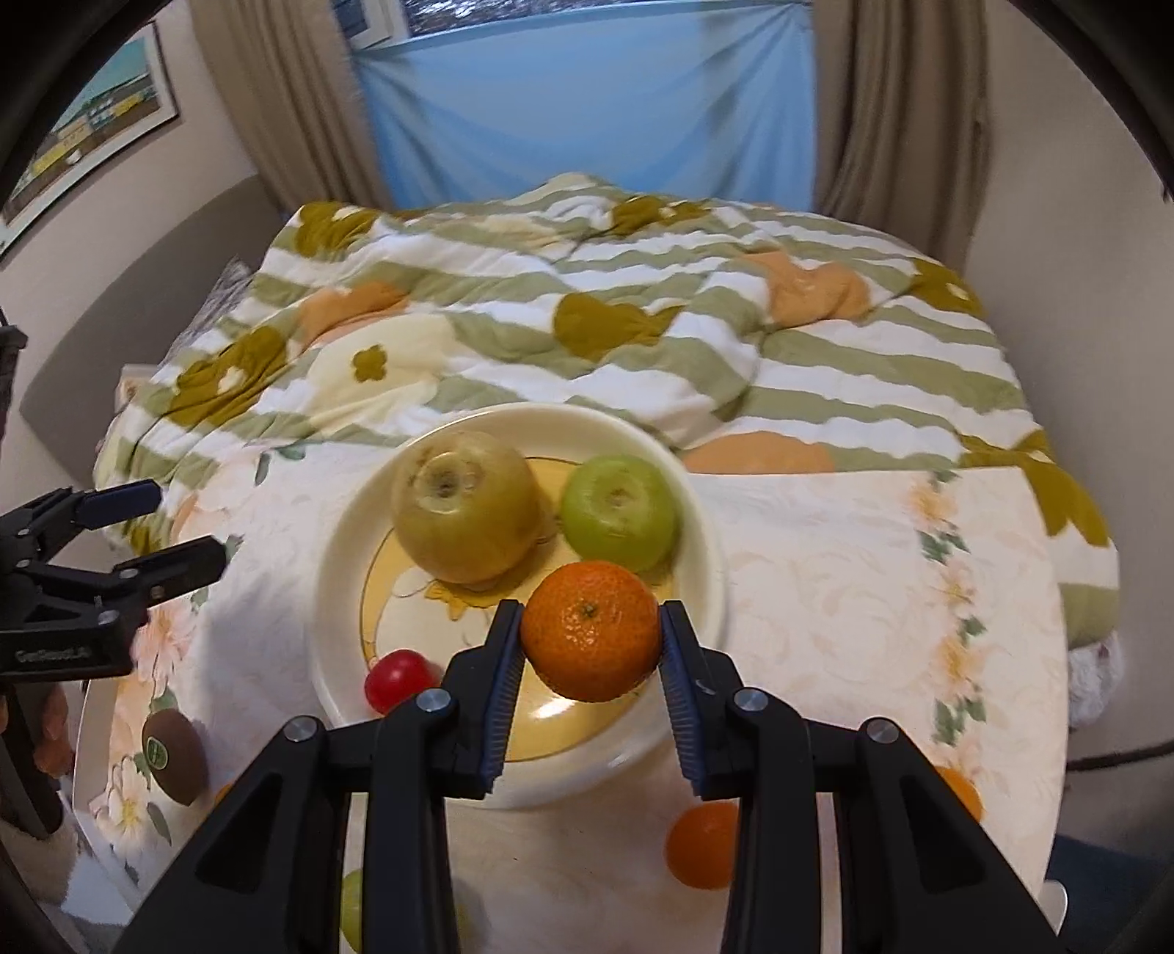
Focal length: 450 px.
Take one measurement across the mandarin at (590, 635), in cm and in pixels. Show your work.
Real size ≈ 3.5 cm
Endpoints: (584, 561), (596, 702)
Apparent size = √((596 − 584)² + (702 − 561)²) = 142 px
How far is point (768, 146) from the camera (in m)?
0.894
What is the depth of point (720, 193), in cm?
105.5
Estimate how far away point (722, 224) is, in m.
0.762
